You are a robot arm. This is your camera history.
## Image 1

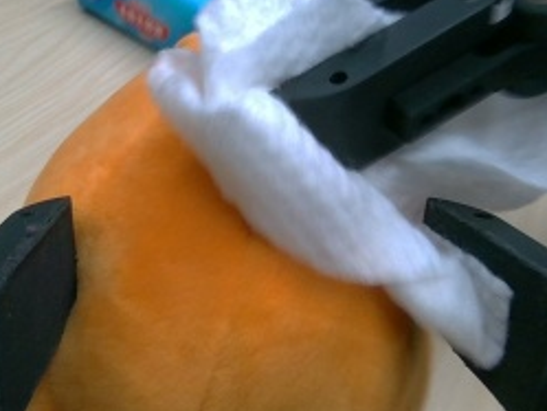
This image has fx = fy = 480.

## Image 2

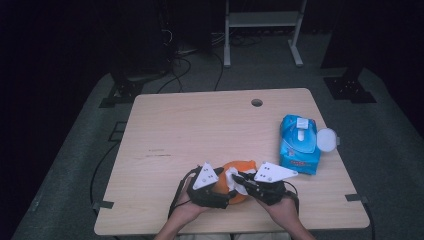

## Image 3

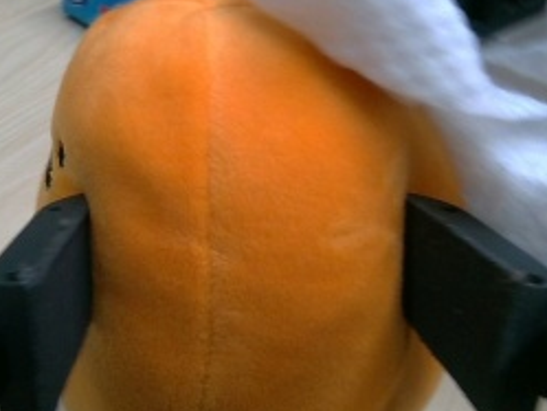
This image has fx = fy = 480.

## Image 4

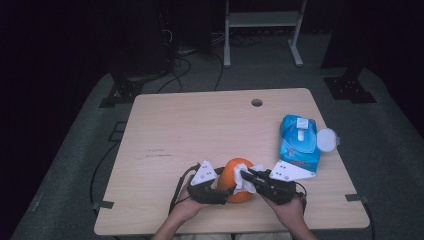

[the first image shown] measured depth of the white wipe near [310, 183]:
8.3 centimeters
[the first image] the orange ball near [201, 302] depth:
8.8 centimeters
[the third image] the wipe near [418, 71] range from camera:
9.0 centimeters
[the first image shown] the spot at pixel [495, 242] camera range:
8.0 centimeters
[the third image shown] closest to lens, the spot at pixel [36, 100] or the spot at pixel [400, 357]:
the spot at pixel [400, 357]
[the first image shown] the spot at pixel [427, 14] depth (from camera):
8.3 centimeters
